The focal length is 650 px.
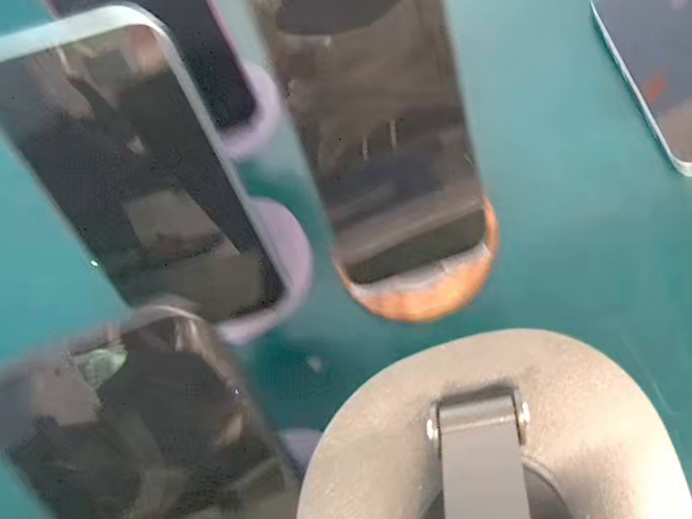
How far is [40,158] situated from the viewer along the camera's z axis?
11.16 inches

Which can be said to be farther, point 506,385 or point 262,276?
point 262,276

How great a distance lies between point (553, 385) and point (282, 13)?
15.9 centimetres

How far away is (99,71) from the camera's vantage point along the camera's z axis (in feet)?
0.869

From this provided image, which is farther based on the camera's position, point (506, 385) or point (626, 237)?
point (626, 237)

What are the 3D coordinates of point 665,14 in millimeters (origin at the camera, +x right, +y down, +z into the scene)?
(212, -152, 388)

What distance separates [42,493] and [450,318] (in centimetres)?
19.1

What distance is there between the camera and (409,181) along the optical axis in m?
0.281

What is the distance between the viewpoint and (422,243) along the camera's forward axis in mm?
301

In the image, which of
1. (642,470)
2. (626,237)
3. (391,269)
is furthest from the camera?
(626,237)

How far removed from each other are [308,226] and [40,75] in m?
0.166

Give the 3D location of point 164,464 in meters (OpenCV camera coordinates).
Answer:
(-0.050, 0.056, 0.220)

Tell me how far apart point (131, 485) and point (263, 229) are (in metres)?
0.124

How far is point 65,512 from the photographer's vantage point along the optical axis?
0.226 metres

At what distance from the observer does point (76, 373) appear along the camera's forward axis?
206 millimetres

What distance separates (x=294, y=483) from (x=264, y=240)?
0.388 ft

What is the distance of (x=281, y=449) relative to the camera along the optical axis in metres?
0.228

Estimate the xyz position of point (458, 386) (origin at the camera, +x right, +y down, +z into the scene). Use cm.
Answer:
(2.7, 2.7, 15.1)

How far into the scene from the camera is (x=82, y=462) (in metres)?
0.219

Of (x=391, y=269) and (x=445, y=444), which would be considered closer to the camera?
(x=445, y=444)

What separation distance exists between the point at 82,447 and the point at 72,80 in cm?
12.4

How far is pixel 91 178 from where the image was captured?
0.951 ft

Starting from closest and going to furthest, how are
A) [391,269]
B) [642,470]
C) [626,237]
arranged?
[642,470] → [391,269] → [626,237]
